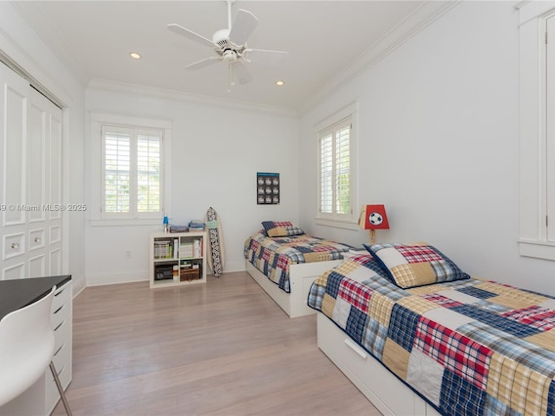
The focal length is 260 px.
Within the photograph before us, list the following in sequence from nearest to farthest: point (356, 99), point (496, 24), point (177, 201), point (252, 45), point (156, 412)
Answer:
point (156, 412), point (496, 24), point (252, 45), point (356, 99), point (177, 201)

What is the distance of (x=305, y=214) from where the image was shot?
4.71 metres

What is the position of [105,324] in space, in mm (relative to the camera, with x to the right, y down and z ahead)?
(-1697, 1147, 2486)

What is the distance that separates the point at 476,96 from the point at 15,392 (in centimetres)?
311

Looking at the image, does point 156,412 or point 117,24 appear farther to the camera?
point 117,24

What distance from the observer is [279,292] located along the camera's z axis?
2.96 m

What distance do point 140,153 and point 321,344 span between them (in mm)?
3620

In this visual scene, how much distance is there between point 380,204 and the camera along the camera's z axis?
2.87 m

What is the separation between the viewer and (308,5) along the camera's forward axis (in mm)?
2265

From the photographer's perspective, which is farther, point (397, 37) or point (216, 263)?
point (216, 263)

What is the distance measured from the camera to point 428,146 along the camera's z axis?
239 cm

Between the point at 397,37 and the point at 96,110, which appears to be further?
the point at 96,110

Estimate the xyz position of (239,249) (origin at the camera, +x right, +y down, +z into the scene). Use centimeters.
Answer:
(-67, 73, 451)

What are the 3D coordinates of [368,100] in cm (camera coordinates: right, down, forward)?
(110, -130, 310)

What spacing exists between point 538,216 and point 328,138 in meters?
2.73

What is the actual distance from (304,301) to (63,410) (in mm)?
2021

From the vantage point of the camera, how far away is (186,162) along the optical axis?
4.15m

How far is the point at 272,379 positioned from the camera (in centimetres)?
173

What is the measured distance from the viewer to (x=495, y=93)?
1.87 meters

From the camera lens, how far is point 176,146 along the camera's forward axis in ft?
13.4

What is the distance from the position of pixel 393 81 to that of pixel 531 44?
1183 millimetres

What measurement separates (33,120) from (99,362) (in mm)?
2265

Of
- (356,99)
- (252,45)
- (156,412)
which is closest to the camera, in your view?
(156,412)
